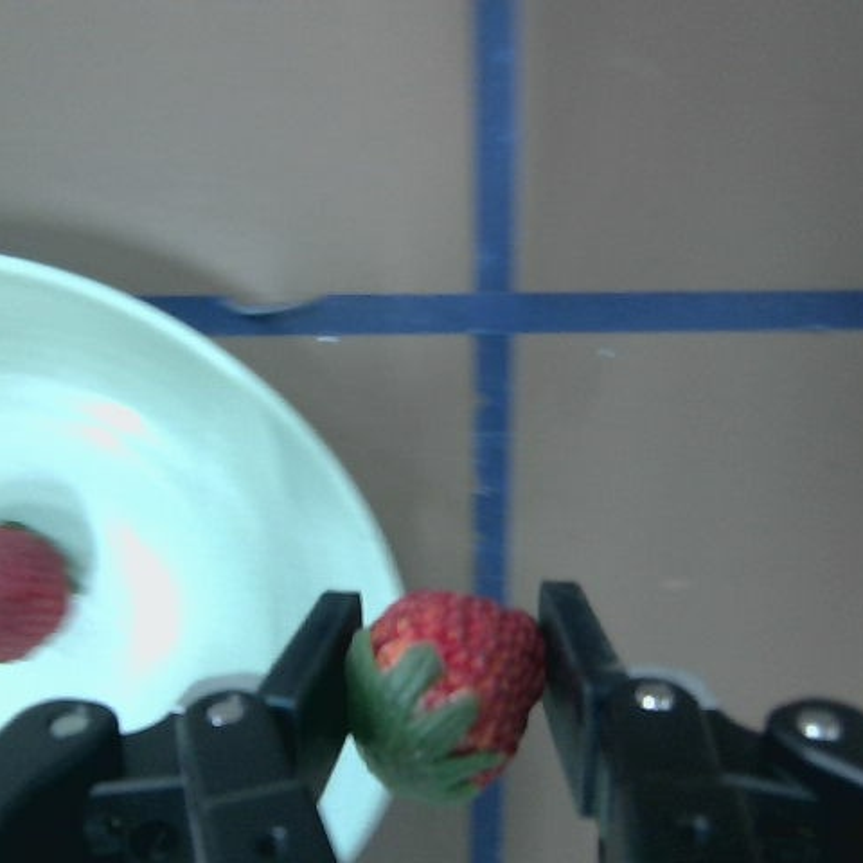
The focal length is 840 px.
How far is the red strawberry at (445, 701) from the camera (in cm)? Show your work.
Real span ≈ 3.2 cm
Edges: (445, 592), (445, 800)
Span in the image = 800 - 592 = 208 px
Depth = focal length · real span / span in the image = 840 · 3.2 / 208 = 12.9 cm
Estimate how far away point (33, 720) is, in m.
0.106
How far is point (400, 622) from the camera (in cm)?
13.6
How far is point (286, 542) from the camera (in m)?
0.204
